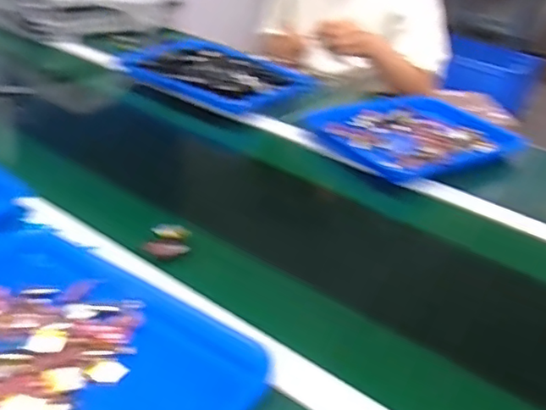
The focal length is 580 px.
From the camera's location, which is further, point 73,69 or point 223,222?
point 223,222

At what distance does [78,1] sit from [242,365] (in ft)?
3.31

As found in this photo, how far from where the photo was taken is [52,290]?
57.6cm

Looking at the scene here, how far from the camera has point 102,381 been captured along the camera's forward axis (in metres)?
0.49

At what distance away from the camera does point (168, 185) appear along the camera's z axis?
1450 mm

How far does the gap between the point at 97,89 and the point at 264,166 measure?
42.7cm

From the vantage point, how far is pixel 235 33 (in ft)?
7.54

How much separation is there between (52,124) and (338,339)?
80.5 centimetres

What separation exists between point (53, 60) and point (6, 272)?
0.81 meters

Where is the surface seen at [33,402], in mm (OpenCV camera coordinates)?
(-183, 151, 452)

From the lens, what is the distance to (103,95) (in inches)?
53.32

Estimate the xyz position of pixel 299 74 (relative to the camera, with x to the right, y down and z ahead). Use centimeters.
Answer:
(5.0, -24.7, 109.3)

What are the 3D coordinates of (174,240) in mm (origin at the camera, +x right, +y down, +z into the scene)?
(-111, 40, 660)

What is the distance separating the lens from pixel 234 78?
1032mm

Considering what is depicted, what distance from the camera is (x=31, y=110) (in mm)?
1323

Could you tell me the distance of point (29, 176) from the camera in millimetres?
1365

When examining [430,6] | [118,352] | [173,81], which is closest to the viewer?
[118,352]

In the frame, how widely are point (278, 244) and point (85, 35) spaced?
2.109 ft

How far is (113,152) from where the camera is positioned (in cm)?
140.8

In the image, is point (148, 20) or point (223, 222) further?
point (223, 222)

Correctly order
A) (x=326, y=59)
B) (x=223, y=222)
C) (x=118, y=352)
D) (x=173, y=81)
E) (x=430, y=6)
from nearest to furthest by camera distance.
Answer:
(x=118, y=352), (x=173, y=81), (x=430, y=6), (x=326, y=59), (x=223, y=222)

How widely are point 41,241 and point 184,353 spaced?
0.720 ft
